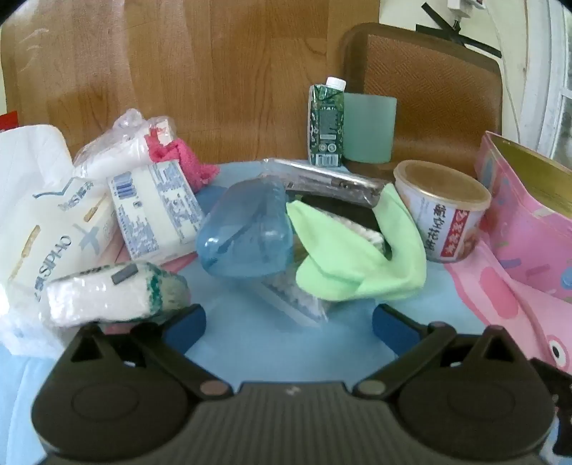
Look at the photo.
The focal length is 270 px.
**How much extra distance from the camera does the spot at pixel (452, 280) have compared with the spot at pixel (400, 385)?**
The distance from the camera to the spot at pixel (452, 280) exceeds that to the spot at pixel (400, 385) by 10.6 cm.

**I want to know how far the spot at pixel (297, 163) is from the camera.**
The spot at pixel (297, 163) is at a depth of 24.3 cm.

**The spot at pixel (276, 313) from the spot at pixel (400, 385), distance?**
The direct distance between the spot at pixel (276, 313) and the spot at pixel (400, 385) works out to 10.2 cm.

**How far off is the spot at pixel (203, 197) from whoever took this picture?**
The camera depth at the spot at pixel (203, 197) is 27.6 cm.

